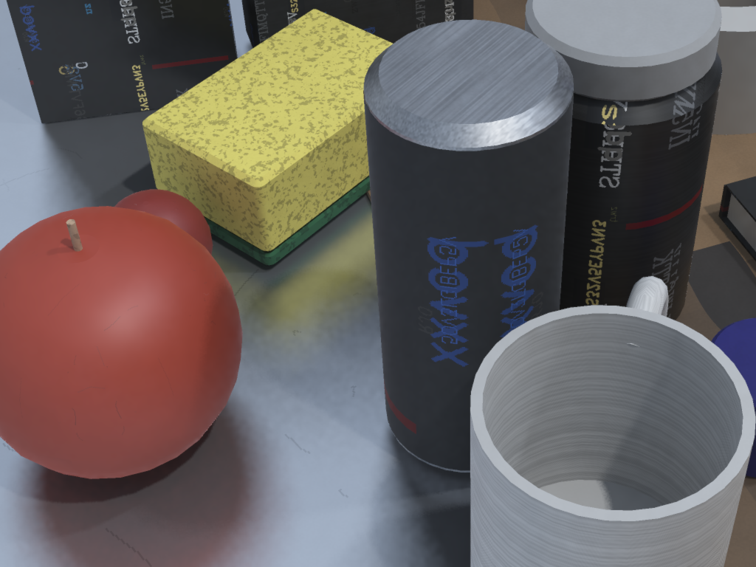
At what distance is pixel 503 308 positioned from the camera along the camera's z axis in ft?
1.151

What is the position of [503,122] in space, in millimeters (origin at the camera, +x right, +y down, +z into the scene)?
(30, -38, 312)

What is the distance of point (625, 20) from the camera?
0.368 meters

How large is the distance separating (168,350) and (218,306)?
24 millimetres

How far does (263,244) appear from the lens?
1.533ft

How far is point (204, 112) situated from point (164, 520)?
156 millimetres

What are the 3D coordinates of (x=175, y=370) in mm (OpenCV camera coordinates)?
(-58, 25, 370)

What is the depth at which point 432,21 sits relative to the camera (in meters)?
0.562

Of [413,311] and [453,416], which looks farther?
[453,416]

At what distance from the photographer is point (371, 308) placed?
461mm

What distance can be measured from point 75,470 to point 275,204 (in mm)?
124

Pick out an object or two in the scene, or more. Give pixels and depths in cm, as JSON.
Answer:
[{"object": "mug", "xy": [607, 441], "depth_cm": 38.1}, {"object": "jar", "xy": [633, 139], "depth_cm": 36.9}]

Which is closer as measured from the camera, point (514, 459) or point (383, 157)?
point (383, 157)

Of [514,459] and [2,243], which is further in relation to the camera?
[2,243]

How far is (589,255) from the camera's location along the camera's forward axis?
40.2cm

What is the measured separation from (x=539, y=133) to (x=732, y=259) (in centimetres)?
17.6

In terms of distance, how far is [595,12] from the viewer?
0.371m

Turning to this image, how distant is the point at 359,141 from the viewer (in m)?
0.482
